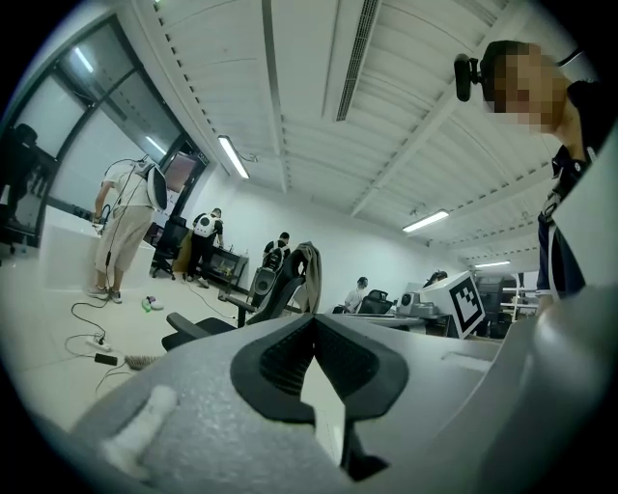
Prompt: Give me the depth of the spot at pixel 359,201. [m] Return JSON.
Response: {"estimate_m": 3.05}

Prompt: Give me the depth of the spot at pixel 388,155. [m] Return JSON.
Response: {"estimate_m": 1.75}

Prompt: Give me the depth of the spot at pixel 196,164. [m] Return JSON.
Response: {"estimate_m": 2.56}

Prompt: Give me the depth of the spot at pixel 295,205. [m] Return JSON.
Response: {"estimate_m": 3.51}

